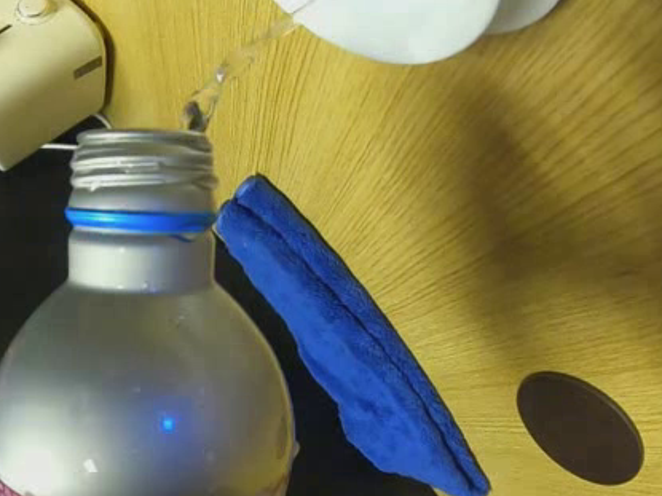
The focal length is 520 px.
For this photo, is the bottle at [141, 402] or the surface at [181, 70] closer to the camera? bottle at [141, 402]
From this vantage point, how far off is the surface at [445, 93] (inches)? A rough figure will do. 7
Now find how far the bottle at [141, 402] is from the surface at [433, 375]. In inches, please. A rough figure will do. 11
